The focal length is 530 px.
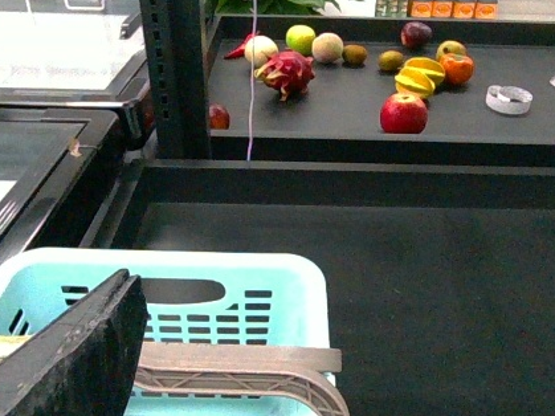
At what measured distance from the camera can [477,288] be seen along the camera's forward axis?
2.430 feet

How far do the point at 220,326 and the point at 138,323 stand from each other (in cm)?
41.4

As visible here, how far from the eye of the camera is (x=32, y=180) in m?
0.678

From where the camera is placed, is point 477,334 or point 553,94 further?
point 553,94

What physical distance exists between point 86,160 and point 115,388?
0.675m

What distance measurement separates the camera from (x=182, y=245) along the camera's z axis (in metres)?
0.817

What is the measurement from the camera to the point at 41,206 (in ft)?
2.085

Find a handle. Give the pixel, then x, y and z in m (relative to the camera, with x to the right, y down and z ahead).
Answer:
(289, 359), at (0.006, 0.074, 0.264)

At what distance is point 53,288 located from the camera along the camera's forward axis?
50.2 centimetres

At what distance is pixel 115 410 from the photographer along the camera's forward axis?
101 millimetres

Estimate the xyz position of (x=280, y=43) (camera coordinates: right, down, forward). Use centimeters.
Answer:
(0.8, -48.1, 152.2)

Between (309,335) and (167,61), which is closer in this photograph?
(309,335)

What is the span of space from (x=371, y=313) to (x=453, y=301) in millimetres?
118

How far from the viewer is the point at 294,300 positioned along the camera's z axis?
48.0cm

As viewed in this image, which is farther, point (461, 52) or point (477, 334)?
point (461, 52)

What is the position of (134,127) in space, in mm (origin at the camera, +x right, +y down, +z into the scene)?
(-233, -132, 870)

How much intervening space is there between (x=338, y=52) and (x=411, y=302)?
0.872 meters

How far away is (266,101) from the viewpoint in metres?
1.228
